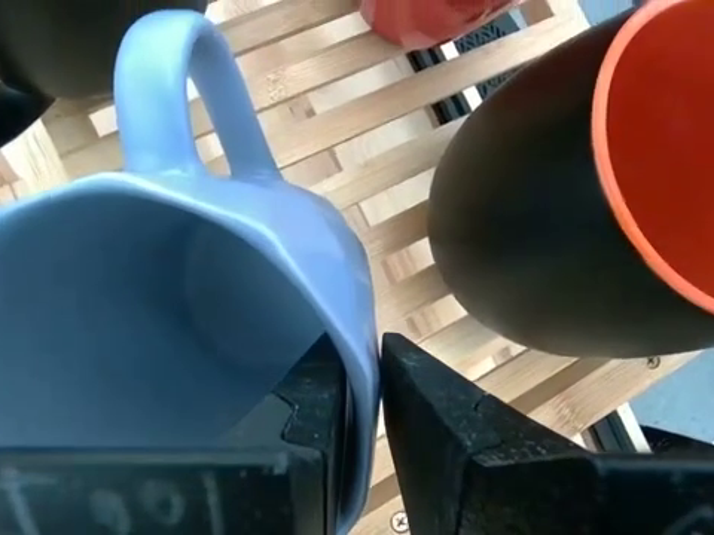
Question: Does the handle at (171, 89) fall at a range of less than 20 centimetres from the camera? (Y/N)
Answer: Y.

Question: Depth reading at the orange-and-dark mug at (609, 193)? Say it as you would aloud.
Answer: Twelve centimetres.

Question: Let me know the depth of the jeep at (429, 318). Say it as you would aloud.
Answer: Not in view.

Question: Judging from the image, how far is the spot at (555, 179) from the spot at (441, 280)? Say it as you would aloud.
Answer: Ten centimetres.

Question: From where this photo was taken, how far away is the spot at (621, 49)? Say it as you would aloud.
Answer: Thirteen centimetres.

